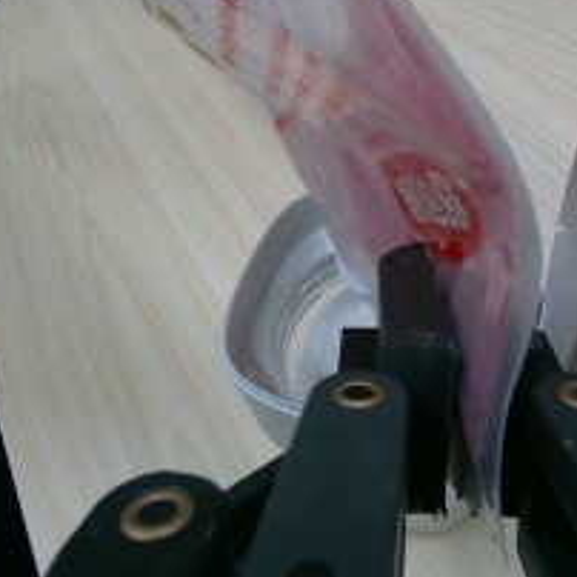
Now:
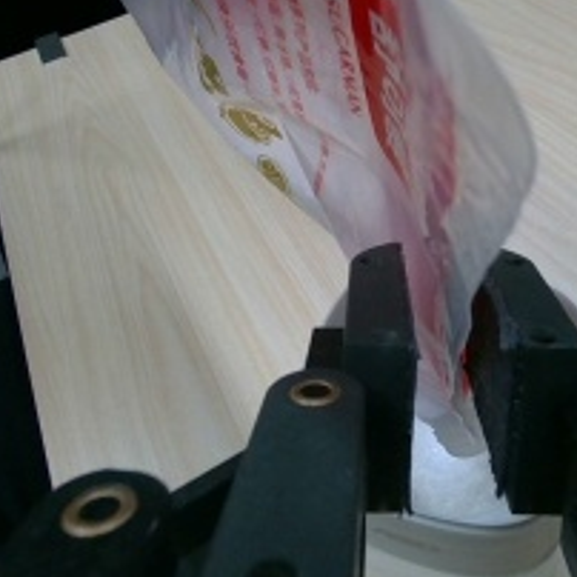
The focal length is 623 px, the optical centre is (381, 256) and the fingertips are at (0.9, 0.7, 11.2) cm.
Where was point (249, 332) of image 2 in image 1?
[193, 274]
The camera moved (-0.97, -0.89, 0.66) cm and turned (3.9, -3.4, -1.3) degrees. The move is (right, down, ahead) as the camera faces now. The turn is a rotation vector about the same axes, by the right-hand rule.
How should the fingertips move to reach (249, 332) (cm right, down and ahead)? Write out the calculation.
In image 1: (193, 274)
Lens distortion: small
Without the rotation = (193, 274) rotated by (-3.9, 3.4, 1.3) degrees = (231, 312)
Disparity in y = 312 − 332 = -20 px
Pixels from centre = 312 − 256 = 56 px
Depth = (focal length × move down − pixels from centre × move ahead) ÷ disparity = (623 × (-0.89) − 56 × 0.66) ÷ (-20) = (-554.47 − 36.96) ÷ (-20) = -591.43 ÷ (-20) = 29.6 cm
Right of the camera = (x − centre x) × depth ÷ focal length = (249 − 381) × 29.6 ÷ 623 = -6.3 cm
Down from the camera = (y − centre y) × depth ÷ focal length = (332 − 256) × 29.6 ÷ 623 = 3.6 cm
Offset = (right, down, depth) − fingertips = (-6.3, 3.6, 29.6) − (0.9, 0.7, 11.2) = (-7.2, 2.9, 18.4) cm
Would the fingertips close on that exact spot? no
